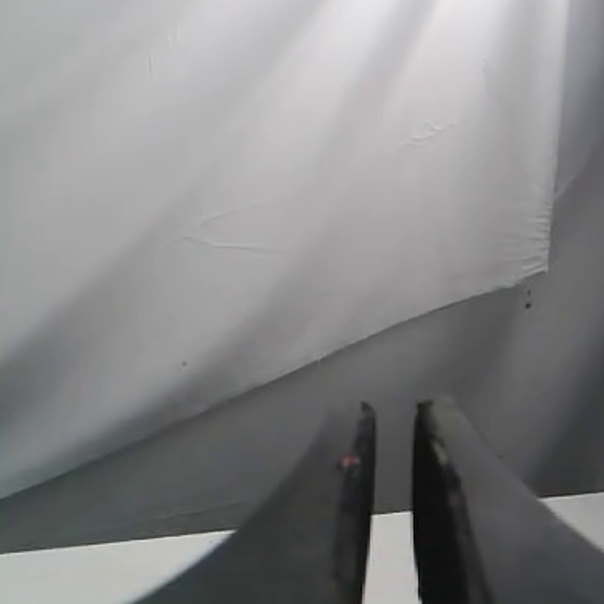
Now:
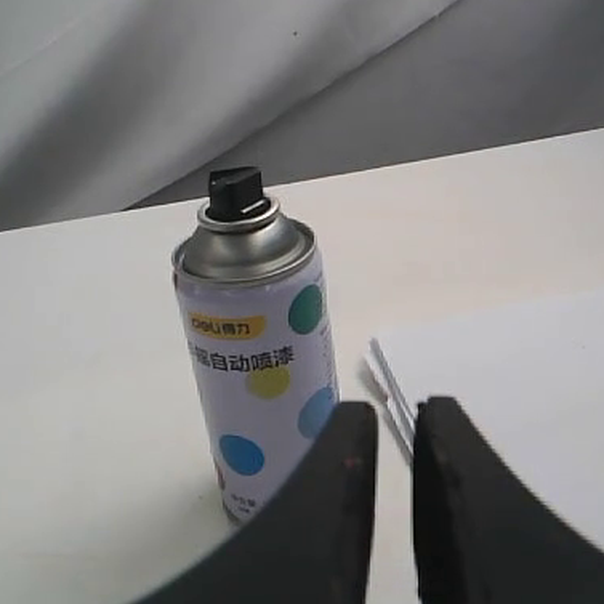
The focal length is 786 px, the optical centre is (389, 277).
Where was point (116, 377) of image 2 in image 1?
out of view
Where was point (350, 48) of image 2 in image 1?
[234, 380]
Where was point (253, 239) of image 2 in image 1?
out of view
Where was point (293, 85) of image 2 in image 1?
[174, 408]
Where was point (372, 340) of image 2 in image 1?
out of view
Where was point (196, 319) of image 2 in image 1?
out of view
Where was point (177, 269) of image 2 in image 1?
out of view
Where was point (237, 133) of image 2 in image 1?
[108, 446]
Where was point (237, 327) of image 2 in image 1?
out of view
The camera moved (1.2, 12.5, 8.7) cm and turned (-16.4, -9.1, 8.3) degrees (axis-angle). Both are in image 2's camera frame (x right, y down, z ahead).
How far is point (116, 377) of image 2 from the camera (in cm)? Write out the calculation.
Same point in image 1: out of view, so can't triangulate
Depth by eye ≈ 47.3 cm
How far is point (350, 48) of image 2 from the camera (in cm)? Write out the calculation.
Same point in image 1: (234, 380)
Lens distortion: small
With the camera's turn undone = (234, 380) rotated by (16.4, 9.1, -8.3) degrees = (361, 166)
Shift in y = 166 − 48 = 118 px
Pixels from centre = 166 − 277 = -111 px
Depth = (focal length × move down − pixels from centre × move ahead) ÷ shift = (786 × 12.5 − (-111) × 8.7) ÷ 118 = (9825 − (-965.7)) ÷ 118 = 10790.7 ÷ 118 = 91.4 cm
